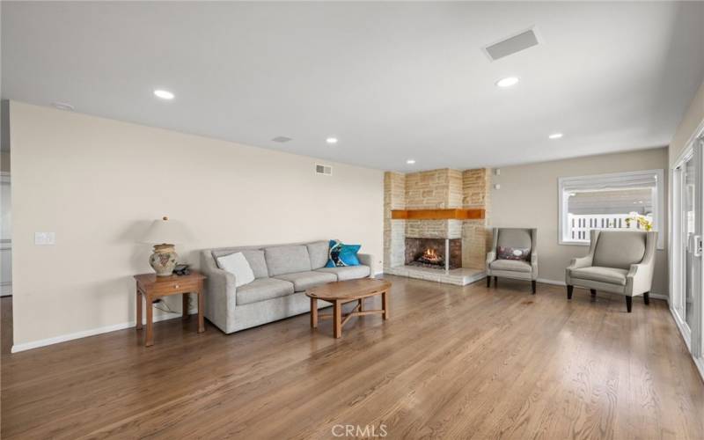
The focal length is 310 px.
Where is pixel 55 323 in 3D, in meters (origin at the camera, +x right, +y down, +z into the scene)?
(-2.91, 1.01, 3.05)

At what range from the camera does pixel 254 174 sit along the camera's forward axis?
4602mm

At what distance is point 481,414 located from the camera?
6.45 ft

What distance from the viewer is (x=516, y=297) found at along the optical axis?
15.5ft

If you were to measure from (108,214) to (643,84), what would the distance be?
5.09 metres

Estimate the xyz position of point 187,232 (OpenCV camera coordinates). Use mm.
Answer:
(-2067, 160, 3898)

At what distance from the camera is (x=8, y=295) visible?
189 inches

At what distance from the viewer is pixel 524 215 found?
5984mm

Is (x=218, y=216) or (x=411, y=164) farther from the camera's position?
(x=411, y=164)

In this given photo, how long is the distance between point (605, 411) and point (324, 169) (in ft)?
15.4

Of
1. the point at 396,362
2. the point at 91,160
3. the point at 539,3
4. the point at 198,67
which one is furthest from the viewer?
the point at 91,160

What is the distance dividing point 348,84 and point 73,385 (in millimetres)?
3072

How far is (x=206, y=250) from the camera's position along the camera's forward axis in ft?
12.8

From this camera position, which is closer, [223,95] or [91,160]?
[223,95]

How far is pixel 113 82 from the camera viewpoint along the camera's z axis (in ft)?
8.00

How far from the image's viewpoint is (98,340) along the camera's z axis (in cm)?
312

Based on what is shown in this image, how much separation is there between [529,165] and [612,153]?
122 cm

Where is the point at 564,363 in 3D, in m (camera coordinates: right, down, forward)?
(1.80, 1.21, 2.63)

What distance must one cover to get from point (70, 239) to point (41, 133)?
104cm

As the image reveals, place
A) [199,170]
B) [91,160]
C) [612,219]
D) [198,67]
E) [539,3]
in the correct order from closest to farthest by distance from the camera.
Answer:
[539,3] < [198,67] < [91,160] < [199,170] < [612,219]

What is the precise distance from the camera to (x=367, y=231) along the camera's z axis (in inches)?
256

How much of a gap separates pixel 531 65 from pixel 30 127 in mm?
4304
